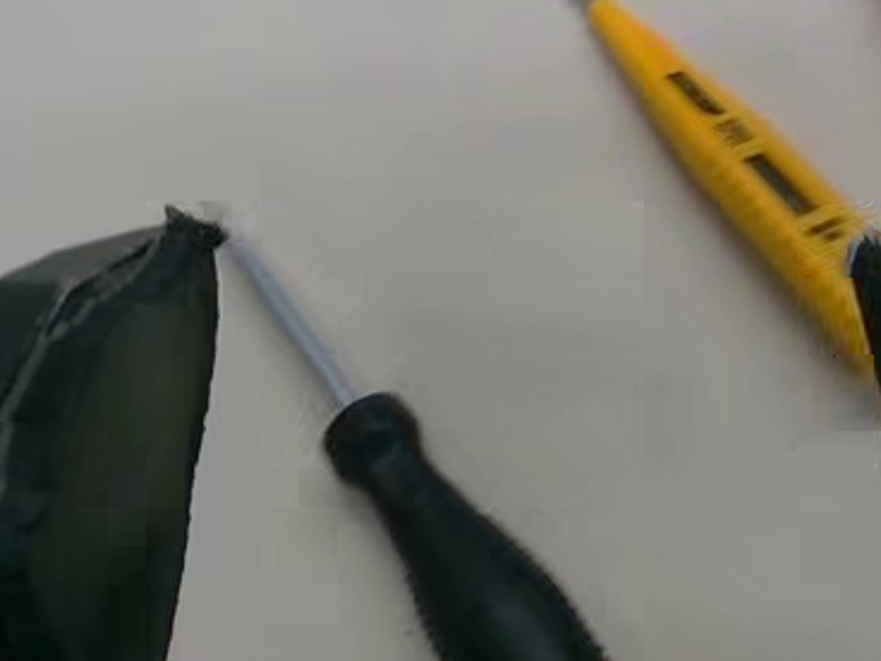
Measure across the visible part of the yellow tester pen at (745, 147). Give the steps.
Actual size ≈ 1.8 cm
Edges: (702, 183), (770, 127)
Size in pixels = sqrt((770 - 702)^2 + (183 - 127)^2) = 88 px
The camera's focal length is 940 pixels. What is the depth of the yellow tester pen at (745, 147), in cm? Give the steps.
Depth = focal length * actual size / size in pixels = 940 * 1.8 / 88 = 19.2 cm
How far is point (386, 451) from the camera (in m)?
0.180
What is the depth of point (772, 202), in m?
0.178
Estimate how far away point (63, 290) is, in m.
0.067
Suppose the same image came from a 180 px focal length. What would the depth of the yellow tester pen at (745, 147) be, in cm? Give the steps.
Depth = focal length * actual size / size in pixels = 180 * 1.8 / 88 = 3.7 cm
